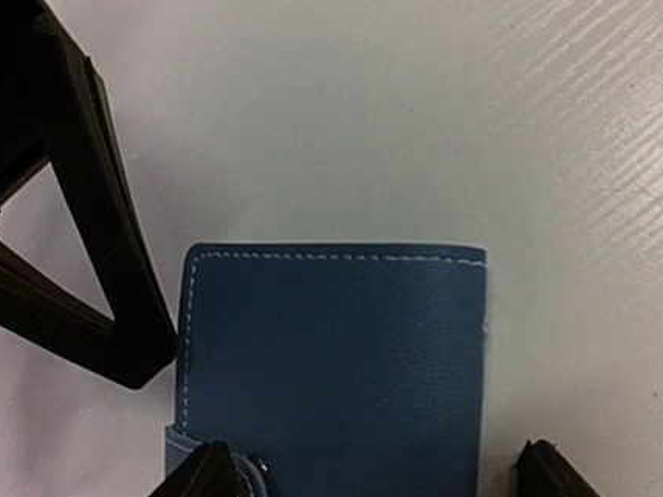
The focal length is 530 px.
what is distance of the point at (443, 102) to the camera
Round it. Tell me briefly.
12 centimeters or so.
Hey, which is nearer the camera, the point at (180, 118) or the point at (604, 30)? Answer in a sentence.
The point at (604, 30) is in front.
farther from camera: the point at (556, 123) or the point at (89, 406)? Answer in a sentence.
The more distant is the point at (89, 406).
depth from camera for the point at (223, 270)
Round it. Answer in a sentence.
Its depth is about 12 centimeters.
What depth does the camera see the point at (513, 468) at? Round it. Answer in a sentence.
The point at (513, 468) sits about 10 centimeters away.
